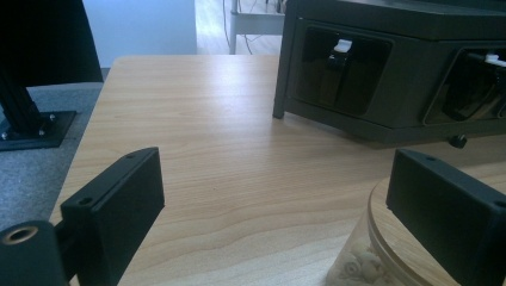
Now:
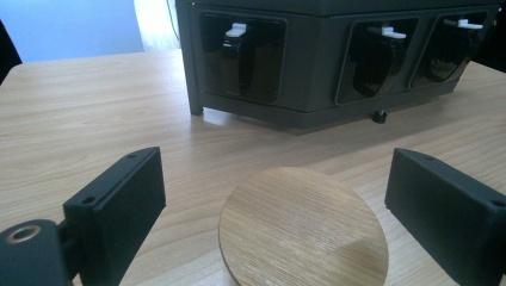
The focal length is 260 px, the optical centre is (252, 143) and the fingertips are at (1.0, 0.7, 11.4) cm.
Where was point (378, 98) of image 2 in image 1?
[464, 123]
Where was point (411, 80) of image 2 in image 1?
[501, 109]
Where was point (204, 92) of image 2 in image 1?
[292, 98]
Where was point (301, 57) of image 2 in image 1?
[400, 76]
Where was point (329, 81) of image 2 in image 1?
[421, 102]
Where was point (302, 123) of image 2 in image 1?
[385, 138]
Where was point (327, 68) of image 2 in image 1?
[423, 89]
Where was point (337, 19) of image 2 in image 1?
[445, 44]
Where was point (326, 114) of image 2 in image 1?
[409, 133]
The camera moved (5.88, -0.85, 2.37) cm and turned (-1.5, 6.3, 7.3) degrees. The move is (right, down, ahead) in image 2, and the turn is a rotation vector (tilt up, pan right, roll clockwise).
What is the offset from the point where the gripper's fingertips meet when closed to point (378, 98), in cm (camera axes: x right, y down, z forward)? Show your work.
In image 1: (464, 123)
Lens distortion: small
Without the rotation = (464, 123) rotated by (1.5, -6.3, -7.3) degrees = (417, 95)
Shift in x = 417 - 378 = 39 px
Pixels from centre = 417 - 252 = 165 px
Depth = (focal length * move right - pixels from centre * move ahead) / shift = (260 * 5.88 - 165 * 2.37) / 39 = (1528.8 - 391.05) / 39 = 1137.75 / 39 = 29.2 cm
Right of the camera ≈ 14.3 cm
Down from the camera ≈ -5.1 cm
Offset = (right, down, depth) - fingertips = (14.3, -5.1, 29.2) - (1.0, 0.7, 11.4) = (13.3, -5.8, 17.8) cm
Between the fingers? no
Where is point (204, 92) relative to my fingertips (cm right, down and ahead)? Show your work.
In image 1: (292, 98)
Lens distortion: small
Without the rotation = (292, 98) rotated by (1.5, -6.3, -7.3) degrees = (257, 89)
Shift in x = 257 - 204 = 53 px
Pixels from centre = 257 - 252 = 5 px
Depth = (focal length * move right - pixels from centre * move ahead) / shift = (260 * 5.88 - 5 * 2.37) / 53 = (1528.8 - 11.85) / 53 = 1516.95 / 53 = 28.6 cm
Right of the camera = (x - centre x) * depth / focal length = (204 - 252) * 28.6 / 260 = -5.3 cm
Down from the camera = (y - centre y) * depth / focal length = (92 - 143) * 28.6 / 260 = -5.6 cm
Offset = (right, down, depth) - fingertips = (-5.3, -5.6, 28.6) - (1.0, 0.7, 11.4) = (-6.3, -6.3, 17.2) cm
Between the fingers? no
